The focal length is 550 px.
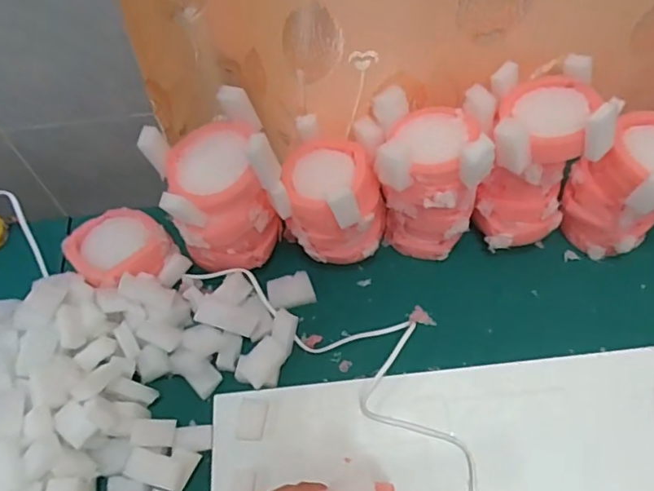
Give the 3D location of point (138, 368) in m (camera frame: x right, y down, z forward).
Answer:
(-0.200, 0.131, 0.590)

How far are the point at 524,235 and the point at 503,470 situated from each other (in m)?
0.263

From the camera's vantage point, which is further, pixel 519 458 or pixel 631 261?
pixel 631 261

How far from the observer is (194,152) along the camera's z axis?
0.569m

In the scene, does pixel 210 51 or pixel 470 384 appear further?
pixel 210 51

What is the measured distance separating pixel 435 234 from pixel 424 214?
0.111 ft

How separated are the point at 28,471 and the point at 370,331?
363 mm

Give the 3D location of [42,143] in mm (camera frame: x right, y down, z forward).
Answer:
(-423, -152, 832)

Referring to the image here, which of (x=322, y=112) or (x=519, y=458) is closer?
(x=519, y=458)

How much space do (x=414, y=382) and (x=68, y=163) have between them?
638 mm

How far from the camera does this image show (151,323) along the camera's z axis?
1.980ft

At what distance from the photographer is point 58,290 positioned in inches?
23.45

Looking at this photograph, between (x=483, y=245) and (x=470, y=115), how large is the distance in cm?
18.0

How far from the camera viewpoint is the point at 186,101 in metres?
0.683

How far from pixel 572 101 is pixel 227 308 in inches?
16.87

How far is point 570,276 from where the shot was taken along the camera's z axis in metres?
0.657

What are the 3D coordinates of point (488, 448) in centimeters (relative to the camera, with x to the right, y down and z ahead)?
(16.6, 20.9, 55.4)

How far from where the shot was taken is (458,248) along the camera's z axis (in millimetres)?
675

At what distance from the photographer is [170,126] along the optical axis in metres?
0.687

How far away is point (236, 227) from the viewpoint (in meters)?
0.585

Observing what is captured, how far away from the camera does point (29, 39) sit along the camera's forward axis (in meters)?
0.730
